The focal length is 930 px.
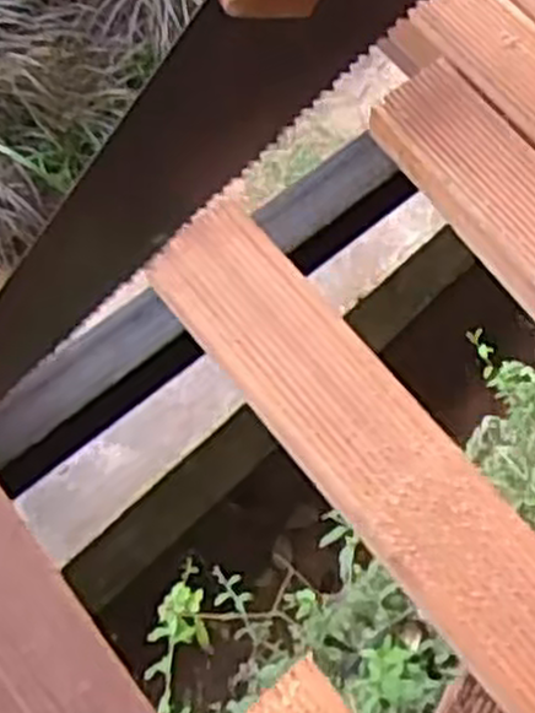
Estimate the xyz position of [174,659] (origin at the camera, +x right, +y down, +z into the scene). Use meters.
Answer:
(-0.195, 0.675, 2.341)

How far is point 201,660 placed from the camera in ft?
7.800

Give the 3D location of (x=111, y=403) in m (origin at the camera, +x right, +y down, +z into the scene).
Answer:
(-0.122, 0.032, 0.794)

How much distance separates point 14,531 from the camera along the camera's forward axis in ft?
2.162

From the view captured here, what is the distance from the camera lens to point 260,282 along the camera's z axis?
566mm

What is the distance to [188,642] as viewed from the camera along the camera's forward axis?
2.384 metres

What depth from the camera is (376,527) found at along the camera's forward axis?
522mm

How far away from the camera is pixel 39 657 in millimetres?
620

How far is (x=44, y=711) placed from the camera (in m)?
0.614

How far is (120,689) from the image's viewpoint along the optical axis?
617 mm

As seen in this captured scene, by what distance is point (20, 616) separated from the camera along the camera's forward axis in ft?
2.063

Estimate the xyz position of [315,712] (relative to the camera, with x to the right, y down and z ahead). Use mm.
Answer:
(28, 175, 507)
